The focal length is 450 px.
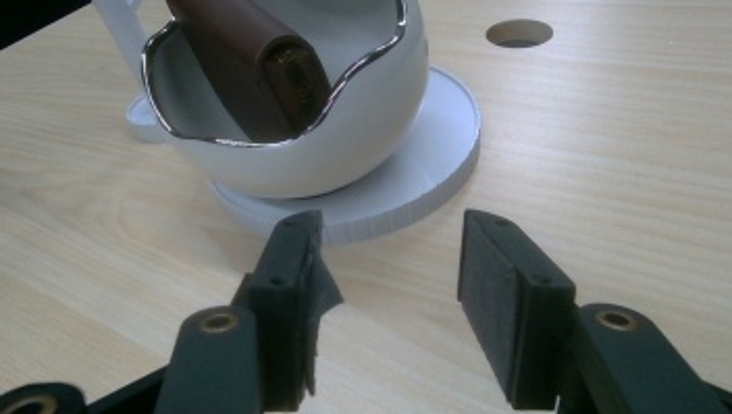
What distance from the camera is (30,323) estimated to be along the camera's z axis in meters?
0.223

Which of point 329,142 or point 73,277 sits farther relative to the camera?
point 73,277

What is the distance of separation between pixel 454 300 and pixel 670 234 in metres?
0.104

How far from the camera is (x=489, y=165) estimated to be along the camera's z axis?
258 mm

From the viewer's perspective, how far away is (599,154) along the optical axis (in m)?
0.250

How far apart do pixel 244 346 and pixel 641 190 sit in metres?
0.229

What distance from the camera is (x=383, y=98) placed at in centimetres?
18.1

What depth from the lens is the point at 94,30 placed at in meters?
0.518

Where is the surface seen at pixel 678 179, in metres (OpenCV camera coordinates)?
(0.156, -0.013, 0.230)

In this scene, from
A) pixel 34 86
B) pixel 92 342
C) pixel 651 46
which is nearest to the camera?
pixel 92 342

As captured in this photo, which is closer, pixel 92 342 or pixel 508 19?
pixel 92 342

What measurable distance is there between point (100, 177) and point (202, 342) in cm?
29.5

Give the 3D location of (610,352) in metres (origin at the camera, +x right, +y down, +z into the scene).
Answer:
(0.033, 0.020, 0.062)

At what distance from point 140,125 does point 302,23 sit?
0.534 ft

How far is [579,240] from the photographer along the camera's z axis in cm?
21.2

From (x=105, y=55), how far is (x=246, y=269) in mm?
367

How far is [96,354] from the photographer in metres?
0.203

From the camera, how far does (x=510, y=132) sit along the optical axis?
276mm

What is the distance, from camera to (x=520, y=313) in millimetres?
74

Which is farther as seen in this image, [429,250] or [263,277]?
[429,250]

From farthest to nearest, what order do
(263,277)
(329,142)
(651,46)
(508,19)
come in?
(508,19) → (651,46) → (329,142) → (263,277)

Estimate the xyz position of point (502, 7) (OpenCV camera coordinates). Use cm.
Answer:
(11.8, -17.3, 39.8)

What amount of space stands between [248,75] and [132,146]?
0.203 metres
